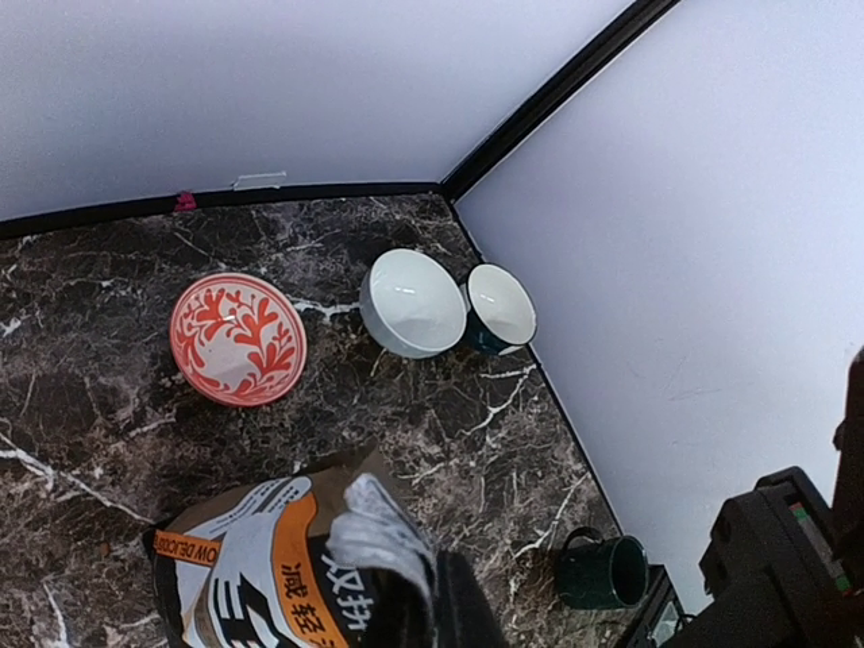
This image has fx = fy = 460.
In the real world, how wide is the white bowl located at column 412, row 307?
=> 0.112m.
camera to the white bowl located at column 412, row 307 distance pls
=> 0.508m.
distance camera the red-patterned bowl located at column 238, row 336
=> 0.388m.
